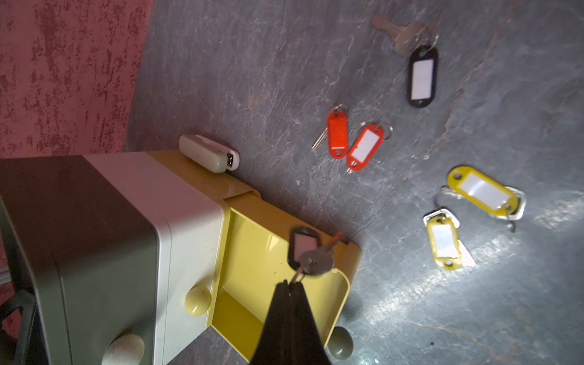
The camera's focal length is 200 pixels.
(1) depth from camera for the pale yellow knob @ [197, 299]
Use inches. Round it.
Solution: 9 in
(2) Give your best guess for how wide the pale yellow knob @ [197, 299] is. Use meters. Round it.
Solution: 0.03 m
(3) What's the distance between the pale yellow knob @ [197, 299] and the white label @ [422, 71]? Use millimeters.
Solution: 311 mm
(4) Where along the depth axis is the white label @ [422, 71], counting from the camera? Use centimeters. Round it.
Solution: 18 cm
